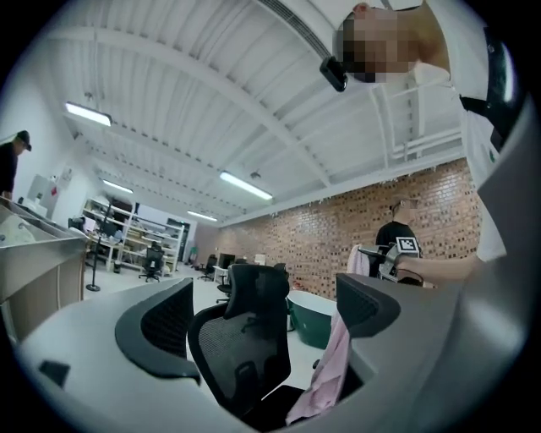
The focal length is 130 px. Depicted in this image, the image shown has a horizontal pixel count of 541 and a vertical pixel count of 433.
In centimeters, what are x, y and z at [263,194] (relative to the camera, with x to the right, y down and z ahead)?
(-12.2, -44.5, 271.8)

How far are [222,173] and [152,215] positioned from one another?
4.326 meters

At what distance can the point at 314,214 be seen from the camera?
2.655 metres

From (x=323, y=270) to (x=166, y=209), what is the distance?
5.650 m

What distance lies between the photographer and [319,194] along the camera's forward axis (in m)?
2.697

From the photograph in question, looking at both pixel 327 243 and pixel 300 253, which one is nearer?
pixel 327 243

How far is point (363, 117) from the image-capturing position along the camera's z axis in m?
1.231

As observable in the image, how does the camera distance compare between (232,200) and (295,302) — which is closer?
(295,302)

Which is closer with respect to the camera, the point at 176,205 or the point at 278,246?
the point at 278,246

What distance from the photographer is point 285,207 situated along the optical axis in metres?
3.358

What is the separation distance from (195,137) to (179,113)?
501 mm

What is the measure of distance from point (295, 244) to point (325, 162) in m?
1.811

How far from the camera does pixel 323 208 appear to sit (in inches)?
100.59

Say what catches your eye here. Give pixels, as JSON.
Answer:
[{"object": "chair", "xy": [245, 338]}, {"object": "hanging garment", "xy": [328, 373]}]

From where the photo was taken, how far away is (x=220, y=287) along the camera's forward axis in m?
2.599

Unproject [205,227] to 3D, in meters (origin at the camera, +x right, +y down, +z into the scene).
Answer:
(-2.922, 0.613, 5.545)

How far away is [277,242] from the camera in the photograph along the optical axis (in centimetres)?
316.6

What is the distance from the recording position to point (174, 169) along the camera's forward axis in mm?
2723
